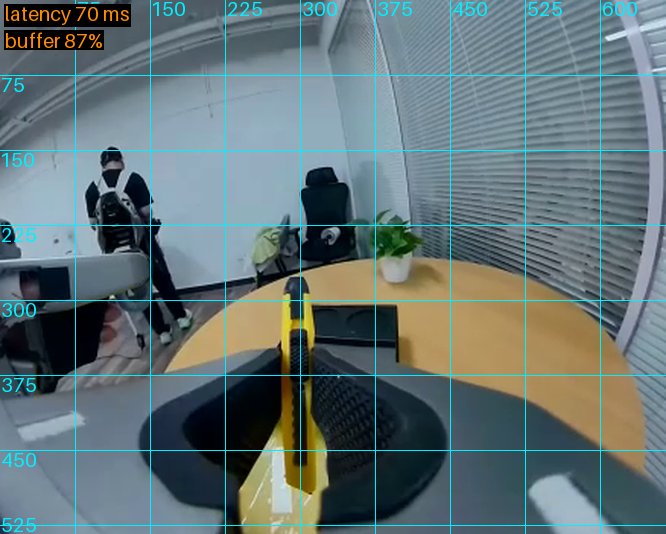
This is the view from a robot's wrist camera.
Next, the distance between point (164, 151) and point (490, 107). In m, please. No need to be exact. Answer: 2.9 meters
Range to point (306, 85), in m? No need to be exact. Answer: 2.0 meters
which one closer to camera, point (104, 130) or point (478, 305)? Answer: point (478, 305)
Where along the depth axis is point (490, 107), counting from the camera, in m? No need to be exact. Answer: 0.6 meters
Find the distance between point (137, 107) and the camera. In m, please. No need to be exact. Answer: 1.7 meters
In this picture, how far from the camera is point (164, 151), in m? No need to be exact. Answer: 2.0 meters
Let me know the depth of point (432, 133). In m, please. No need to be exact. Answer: 0.9 meters
